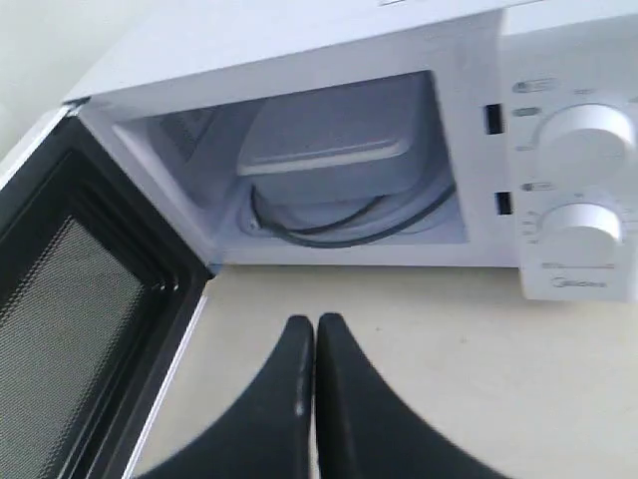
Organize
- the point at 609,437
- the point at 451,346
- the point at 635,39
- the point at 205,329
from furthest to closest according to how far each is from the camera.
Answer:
the point at 205,329
the point at 451,346
the point at 609,437
the point at 635,39

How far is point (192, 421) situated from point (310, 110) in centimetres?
33.5

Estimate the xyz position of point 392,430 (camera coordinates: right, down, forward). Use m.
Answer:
(0.011, 0.030, 0.070)

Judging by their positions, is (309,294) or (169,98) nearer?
(169,98)

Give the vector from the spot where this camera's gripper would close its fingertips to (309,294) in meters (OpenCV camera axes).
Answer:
(-0.008, 0.051, 0.401)

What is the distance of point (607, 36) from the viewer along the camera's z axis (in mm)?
223

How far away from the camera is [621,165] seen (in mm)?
260

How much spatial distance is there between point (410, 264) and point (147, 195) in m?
0.259

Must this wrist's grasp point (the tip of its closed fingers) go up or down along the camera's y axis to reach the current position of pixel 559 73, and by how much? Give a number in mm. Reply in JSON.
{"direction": "up", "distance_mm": 102}

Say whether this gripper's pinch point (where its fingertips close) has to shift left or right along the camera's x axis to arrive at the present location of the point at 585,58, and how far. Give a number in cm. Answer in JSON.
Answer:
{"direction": "right", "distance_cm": 12.6}

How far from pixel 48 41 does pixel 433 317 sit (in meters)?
0.700

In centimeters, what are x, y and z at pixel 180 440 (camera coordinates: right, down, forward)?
(-12.7, 20.8, 46.2)

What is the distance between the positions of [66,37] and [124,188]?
18.04 inches

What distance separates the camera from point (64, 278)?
406 mm

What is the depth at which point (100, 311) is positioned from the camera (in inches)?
17.25

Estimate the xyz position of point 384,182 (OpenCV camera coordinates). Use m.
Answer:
(0.064, -0.033, 0.467)

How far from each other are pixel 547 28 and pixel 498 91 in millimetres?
59

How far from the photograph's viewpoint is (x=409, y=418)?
7.4cm

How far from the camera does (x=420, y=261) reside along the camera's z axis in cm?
45.8

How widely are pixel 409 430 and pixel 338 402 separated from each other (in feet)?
0.043

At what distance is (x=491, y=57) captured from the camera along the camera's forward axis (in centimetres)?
27.4

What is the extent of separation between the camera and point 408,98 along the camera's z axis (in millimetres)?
474

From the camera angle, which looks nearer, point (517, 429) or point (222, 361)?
point (517, 429)

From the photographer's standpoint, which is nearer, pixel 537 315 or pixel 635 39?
pixel 635 39

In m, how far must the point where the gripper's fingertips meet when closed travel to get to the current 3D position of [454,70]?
0.216

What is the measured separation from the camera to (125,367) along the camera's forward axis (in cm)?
45.6

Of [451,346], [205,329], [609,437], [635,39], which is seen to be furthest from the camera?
[205,329]
